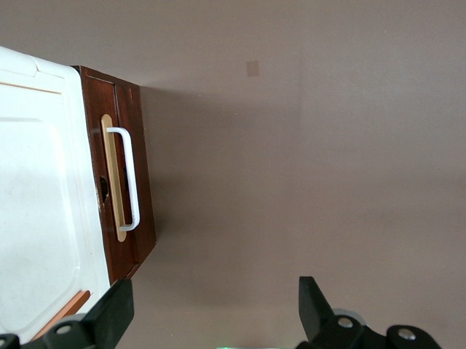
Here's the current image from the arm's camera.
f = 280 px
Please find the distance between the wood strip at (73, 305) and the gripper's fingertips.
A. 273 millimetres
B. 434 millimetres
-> A
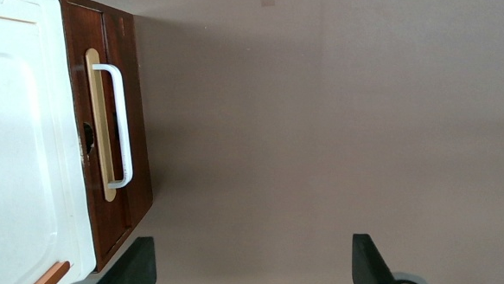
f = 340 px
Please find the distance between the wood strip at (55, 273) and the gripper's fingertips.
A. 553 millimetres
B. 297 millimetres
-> B
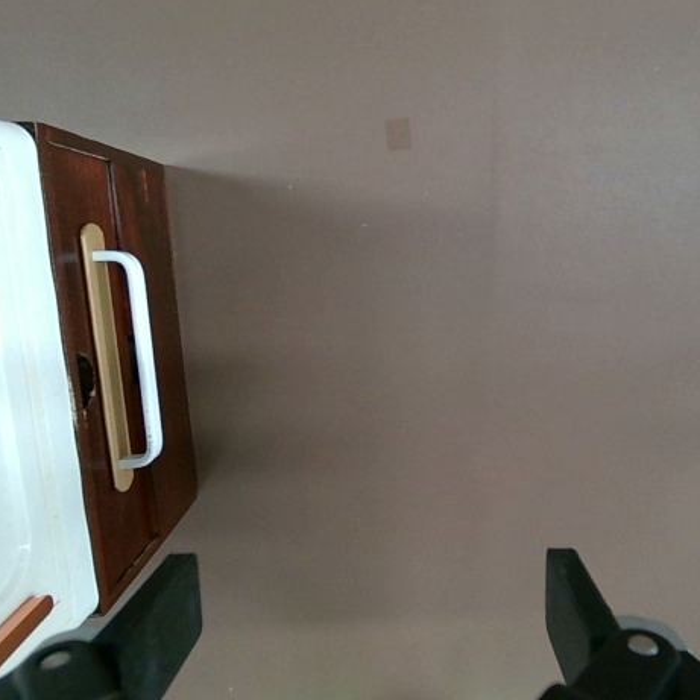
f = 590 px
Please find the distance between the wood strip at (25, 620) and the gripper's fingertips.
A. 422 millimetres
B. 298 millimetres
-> B
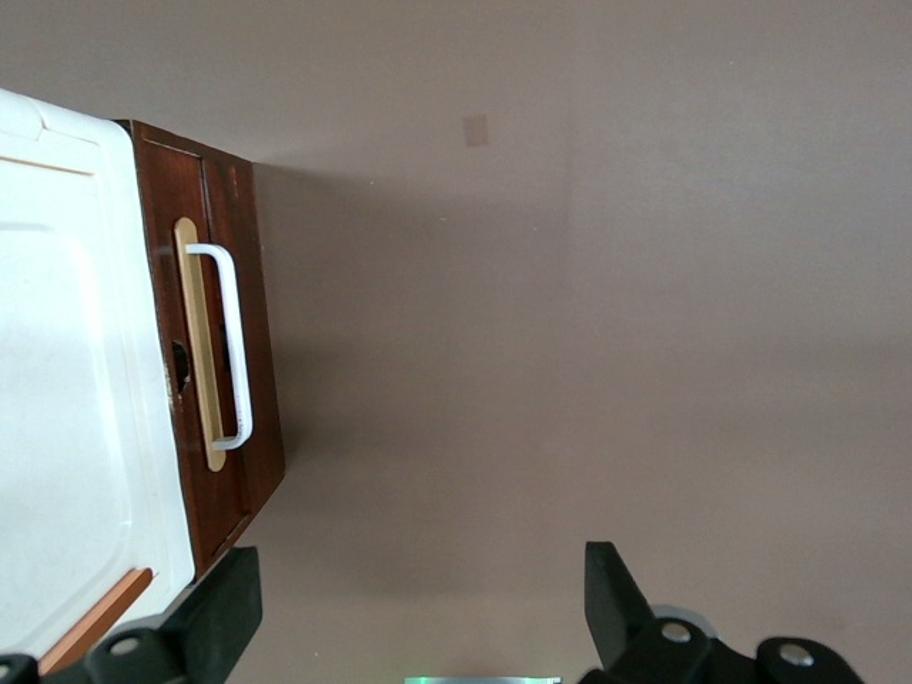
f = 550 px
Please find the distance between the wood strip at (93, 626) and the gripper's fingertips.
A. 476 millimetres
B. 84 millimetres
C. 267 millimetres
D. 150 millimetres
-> C
